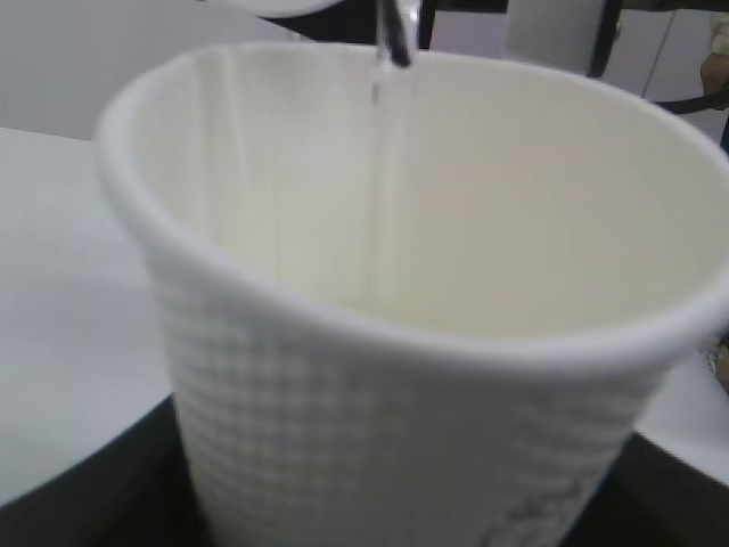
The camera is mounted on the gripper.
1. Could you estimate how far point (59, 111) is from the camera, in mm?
It's 592 mm away.
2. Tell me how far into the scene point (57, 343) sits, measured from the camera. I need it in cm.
It's roughly 27.7 cm from the lens.
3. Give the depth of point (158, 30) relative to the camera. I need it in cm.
Roughly 59.1 cm from the viewpoint.
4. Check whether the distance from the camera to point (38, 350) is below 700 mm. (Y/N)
Y
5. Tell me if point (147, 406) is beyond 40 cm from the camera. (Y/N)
N
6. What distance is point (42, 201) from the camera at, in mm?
About 399 mm from the camera.
